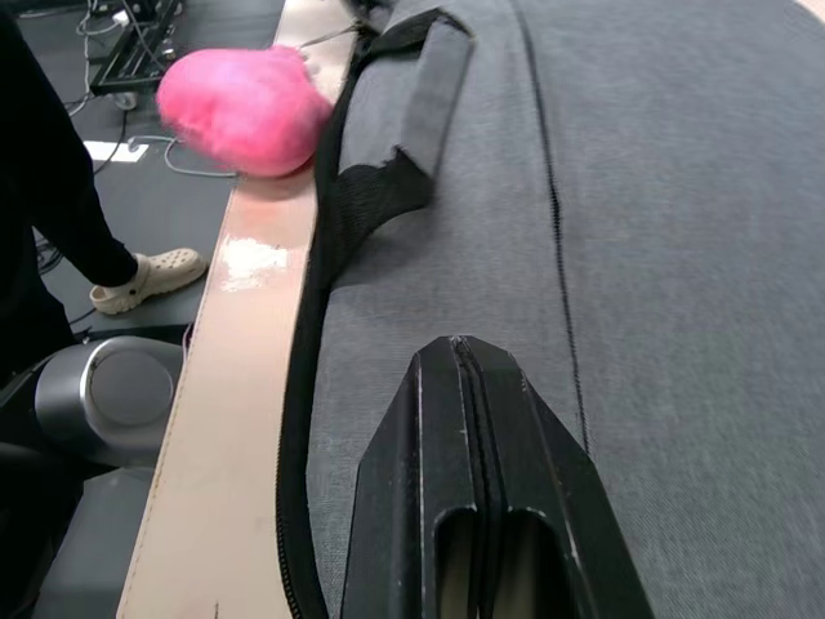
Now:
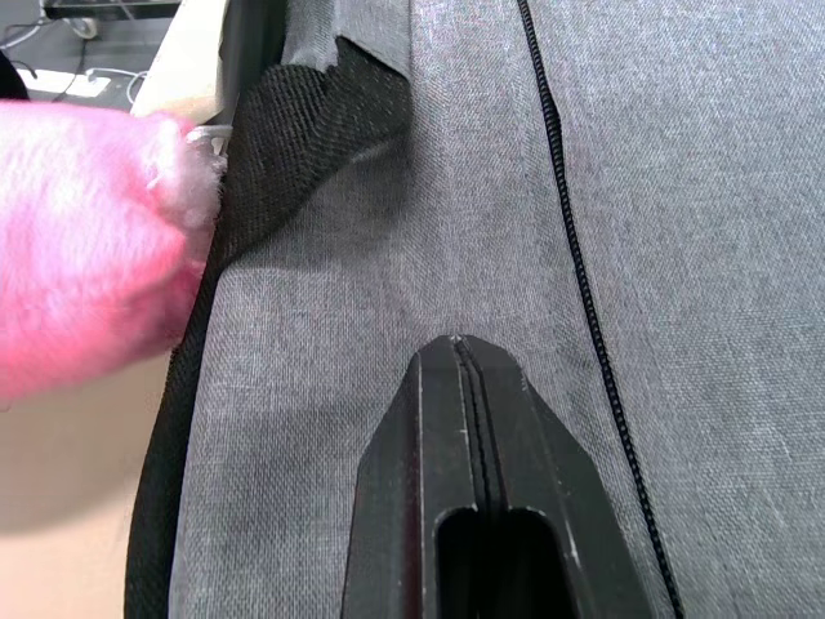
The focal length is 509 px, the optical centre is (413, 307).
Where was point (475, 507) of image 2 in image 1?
on the gripper
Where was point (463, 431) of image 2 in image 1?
on the gripper
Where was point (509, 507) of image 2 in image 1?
on the gripper
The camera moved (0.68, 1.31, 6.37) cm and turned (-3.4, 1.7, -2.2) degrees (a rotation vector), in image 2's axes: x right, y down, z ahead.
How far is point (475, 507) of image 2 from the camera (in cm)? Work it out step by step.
In image 1: it moves with the camera, so can't triangulate
Depth ~ 5.7 cm
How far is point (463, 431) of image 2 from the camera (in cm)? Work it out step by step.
In image 1: it moves with the camera, so can't triangulate
Depth ~ 6.6 cm
